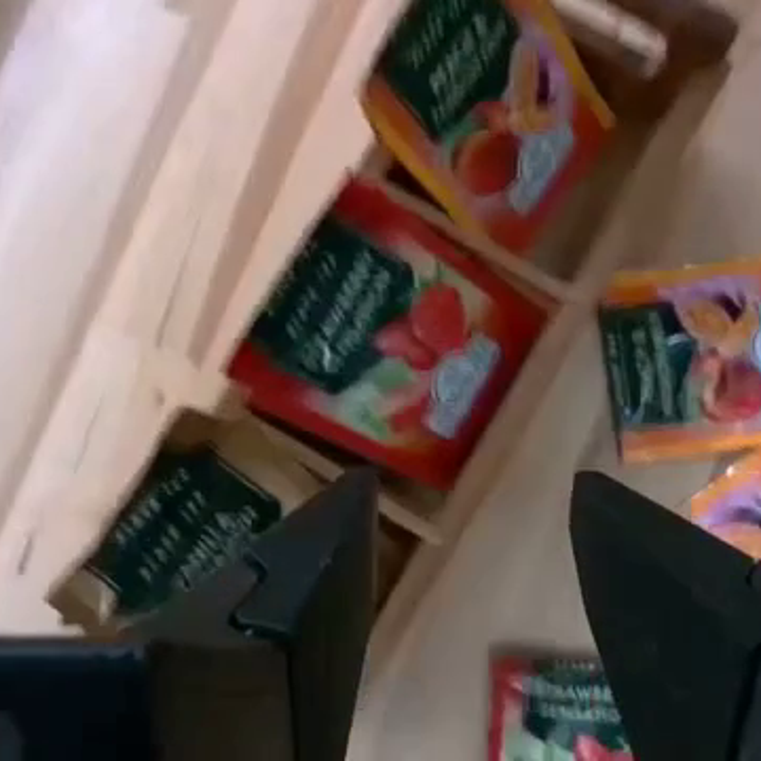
Is the red strawberry sachet near (381, 356) right of the gripper or left of it? left
Along the tool's pointing axis, how far past the tip is the red strawberry sachet near (381, 356)? Report lengths in inches. Just the number. 3.6
